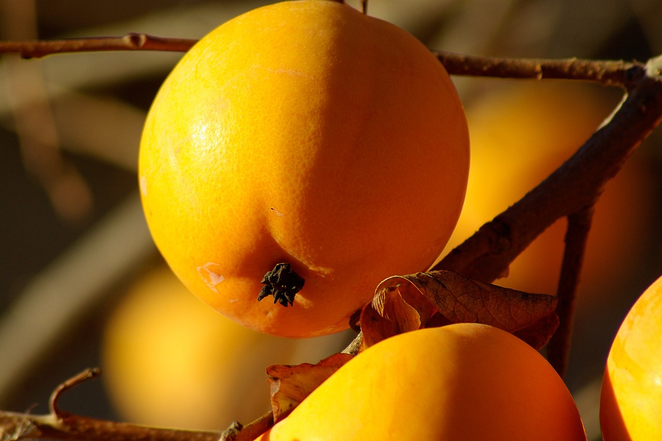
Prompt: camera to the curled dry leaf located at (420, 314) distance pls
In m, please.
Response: About 0.253 meters

